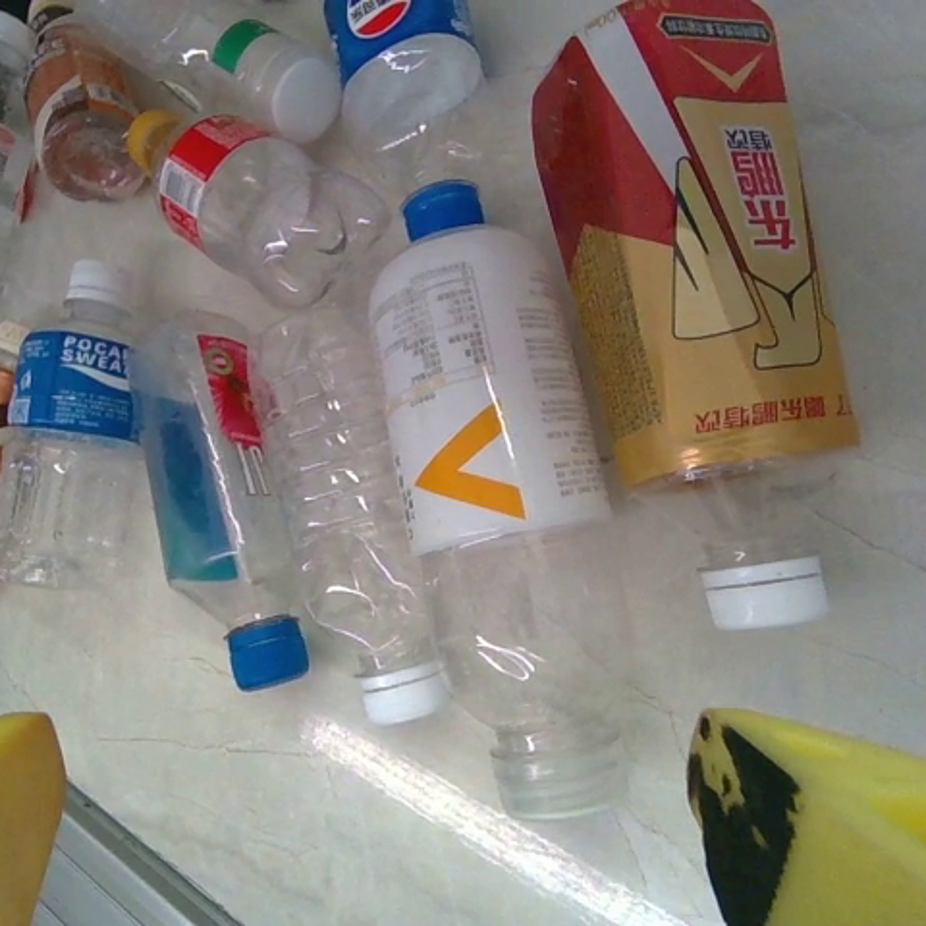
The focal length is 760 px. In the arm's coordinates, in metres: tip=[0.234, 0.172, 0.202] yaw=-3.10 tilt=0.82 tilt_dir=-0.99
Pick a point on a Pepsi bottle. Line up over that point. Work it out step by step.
Pepsi bottle: pixel (400, 39)
Going straight down, the gripper lands at: (645, 673)
Gap right in the picture ≈ -0.056 m
Gap up in the picture ≈ 0.231 m
Picture right, in the arm's axes = (cos(yaw), sin(yaw)) = (cos(-3.10), sin(-3.10)) = (-0.999, -0.042)
Picture up, in the arm's axes = (-sin(yaw), cos(yaw)) = (0.042, -0.999)
Move = gap right × picture right + gap up × picture up = -0.056 × (-0.999, -0.042) + 0.231 × (0.042, -0.999) = (0.066, -0.228) m
Target = tip + move = (0.234, 0.172) + (0.066, -0.228) = (0.300, -0.056) m
Distance to move = √(0.066² + (-0.228)²) = 0.237 m
Lined up to begin with (within 0.02 m)? 0.237 ≥ 0.02, so no
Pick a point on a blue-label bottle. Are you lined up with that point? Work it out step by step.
Blue-label bottle: pixel (72, 386)
Going straight down, the gripper lands at: (645, 673)
Gap right in the picture ≈ -0.232 m
Gap up in the picture ≈ 0.127 m
Picture right, in the arm's axes = (cos(yaw), sin(yaw)) = (cos(-3.10), sin(-3.10)) = (-0.999, -0.042)
Picture up, in the arm's axes = (-sin(yaw), cos(yaw)) = (0.042, -0.999)
Move = gap right × picture right + gap up × picture up = -0.232 × (-0.999, -0.042) + 0.127 × (0.042, -0.999) = (0.237, -0.117) m
Target = tip + move = (0.234, 0.172) + (0.237, -0.117) = (0.471, 0.055) m
Distance to move = √(0.237² + (-0.117)²) = 0.264 m
Lined up (within 0.02 m)? 0.264 ≥ 0.02, so no
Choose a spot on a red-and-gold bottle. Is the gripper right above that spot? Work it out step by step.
Red-and-gold bottle: pixel (689, 232)
Going straight down, the gripper lands at: (645, 673)
Gap right in the picture ≈ 0.034 m
Gap up in the picture ≈ 0.119 m
Picture right, in the arm's axes = (cos(yaw), sin(yaw)) = (cos(-3.10), sin(-3.10)) = (-0.999, -0.042)
Picture up, in the arm's axes = (-sin(yaw), cos(yaw)) = (0.042, -0.999)
Move = gap right × picture right + gap up × picture up = 0.034 × (-0.999, -0.042) + 0.119 × (0.042, -0.999) = (-0.029, -0.120) m
Target = tip + move = (0.234, 0.172) + (-0.029, -0.120) = (0.205, 0.052) m
Distance to move = √((-0.029)² + (-0.120)²) = 0.123 m
Lined up (within 0.02 m)? 0.123 ≥ 0.02, so no
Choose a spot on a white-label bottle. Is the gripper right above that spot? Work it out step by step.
White-label bottle: pixel (477, 406)
Going straight down, the gripper lands at: (645, 673)
Gap right in the picture ≈ -0.031 m
Gap up in the picture ≈ 0.081 m
Picture right, in the arm's axes = (cos(yaw), sin(yaw)) = (cos(-3.10), sin(-3.10)) = (-0.999, -0.042)
Picture up, in the arm's axes = (-sin(yaw), cos(yaw)) = (0.042, -0.999)
Move = gap right × picture right + gap up × picture up = -0.031 × (-0.999, -0.042) + 0.081 × (0.042, -0.999) = (0.034, -0.080) m
Target = tip + move = (0.234, 0.172) + (0.034, -0.080) = (0.268, 0.092) m
Distance to move = √(0.034² + (-0.080)²) = 0.087 m
Lined up (within 0.02 m)? 0.087 ≥ 0.02, so no
